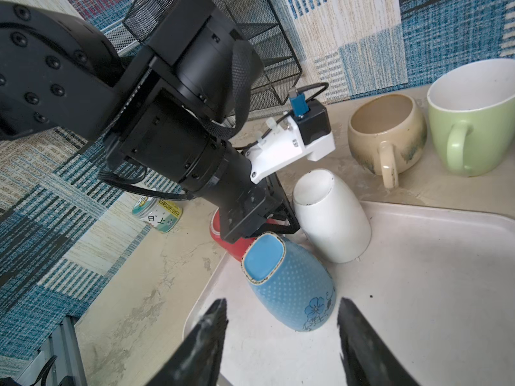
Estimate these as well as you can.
Operator: If the camera had to dodge the tray seen at (445, 267), which way should it dodge, right or left?
Robot: left
Operator: Tearing strips off a print of this image starting at its top, which of the blue mug seen at (291, 287) or the white mug seen at (331, 216) is torn away first?
Robot: the white mug
Operator: Cropping in from just one edge, from which edge, top or bottom, would the blue mug seen at (291, 287) survive longer than the white mug seen at (331, 216)?
Robot: top
